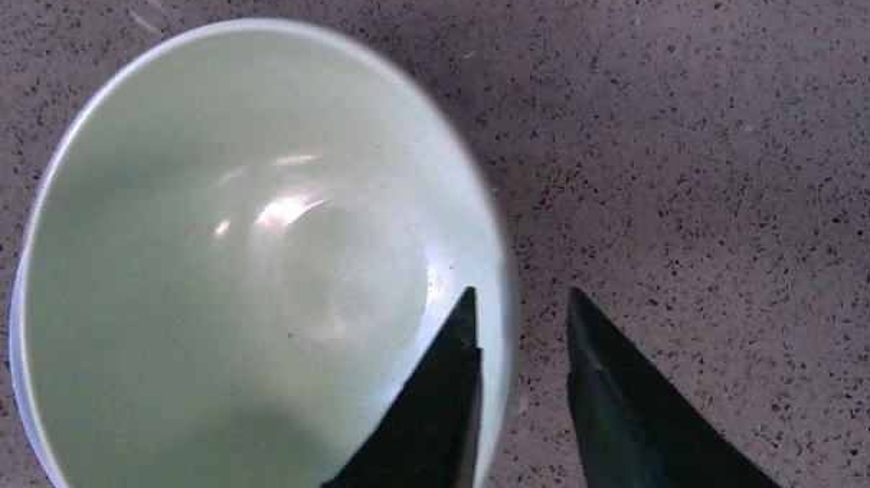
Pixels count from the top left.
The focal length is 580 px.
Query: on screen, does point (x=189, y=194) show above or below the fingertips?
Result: Point (x=189, y=194) appears above the fingertips in the picture.
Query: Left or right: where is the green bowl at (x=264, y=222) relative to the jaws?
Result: Left, I think.
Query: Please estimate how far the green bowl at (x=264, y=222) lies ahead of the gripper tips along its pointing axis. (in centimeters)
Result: 8 cm more.
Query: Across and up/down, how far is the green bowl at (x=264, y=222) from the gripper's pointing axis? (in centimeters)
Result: The gripper should go 7 cm left and 4 cm down.
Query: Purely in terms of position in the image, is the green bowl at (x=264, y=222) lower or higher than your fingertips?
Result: In the image, the green bowl at (x=264, y=222) appears higher than the fingertips.
